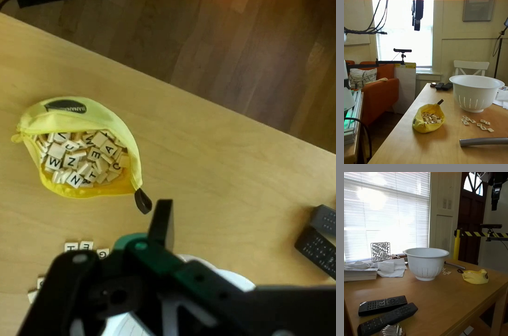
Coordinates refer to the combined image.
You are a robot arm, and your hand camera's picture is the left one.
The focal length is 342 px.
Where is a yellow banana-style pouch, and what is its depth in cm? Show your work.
Location: (102, 116)
Endpoints: (14, 134), (140, 160)
Size in pixels = √((140 - 14)² + (160 - 134)²) = 129 px
True size ≈ 15.9 cm
Depth = focal length · true size / size in pixels = 342 · 15.9 / 129 = 42.2 cm
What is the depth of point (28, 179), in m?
0.486
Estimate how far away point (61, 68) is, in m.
0.462
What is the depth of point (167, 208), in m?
0.144
